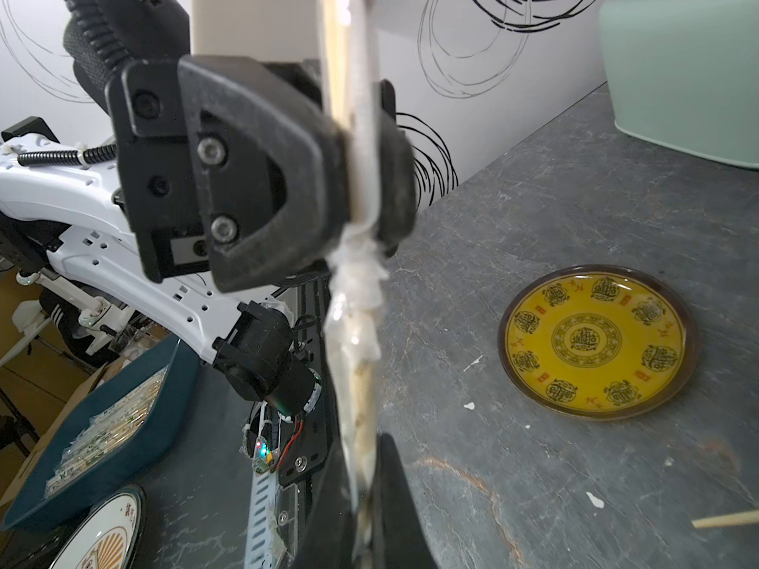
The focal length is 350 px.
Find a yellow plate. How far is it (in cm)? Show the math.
Location: (597, 333)
Endpoints: (598, 265), (598, 419)
Size in the image = 419 - 265 = 154 px
True size ≈ 14.2 cm
Depth = focal length × true size / size in the image = 350 × 14.2 / 154 = 32.3 cm
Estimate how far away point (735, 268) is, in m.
0.297
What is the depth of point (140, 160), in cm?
11.8
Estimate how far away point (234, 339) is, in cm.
39.5
